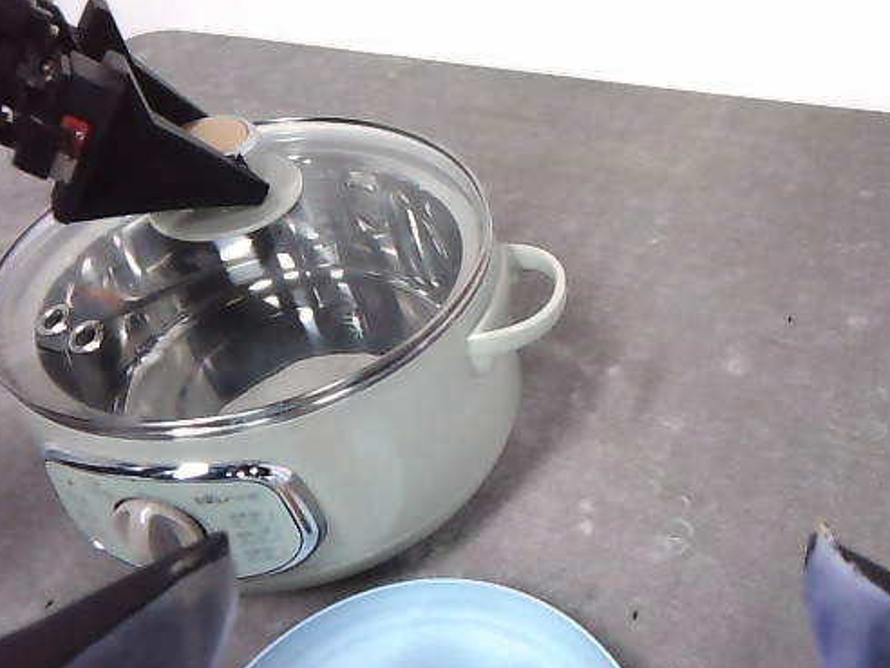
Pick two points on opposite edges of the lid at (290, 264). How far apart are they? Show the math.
Physical size ≈ 22.8 cm
Endpoints: (5, 385), (475, 187)
Size in the image = √((475 - 5)² + (385 - 187)²) = 510 px
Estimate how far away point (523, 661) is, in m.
0.374
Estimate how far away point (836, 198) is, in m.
0.611
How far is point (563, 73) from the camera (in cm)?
78.7
